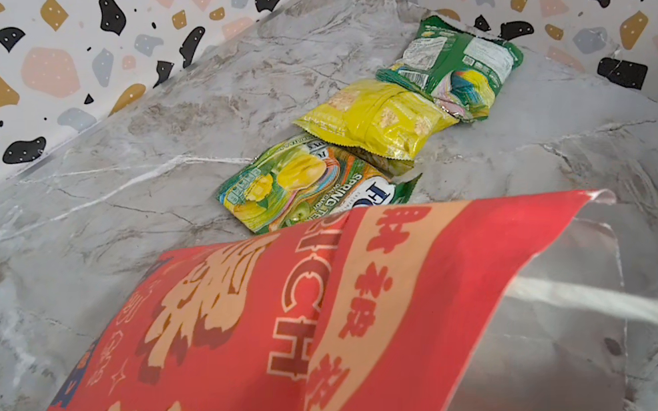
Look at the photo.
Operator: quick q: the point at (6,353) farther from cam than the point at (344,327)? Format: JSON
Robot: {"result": true}
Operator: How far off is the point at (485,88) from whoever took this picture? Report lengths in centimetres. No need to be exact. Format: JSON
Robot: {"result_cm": 51}
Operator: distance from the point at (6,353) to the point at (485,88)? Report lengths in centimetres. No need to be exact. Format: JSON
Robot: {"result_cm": 52}
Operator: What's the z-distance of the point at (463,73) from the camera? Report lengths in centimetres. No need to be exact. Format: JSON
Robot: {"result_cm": 52}
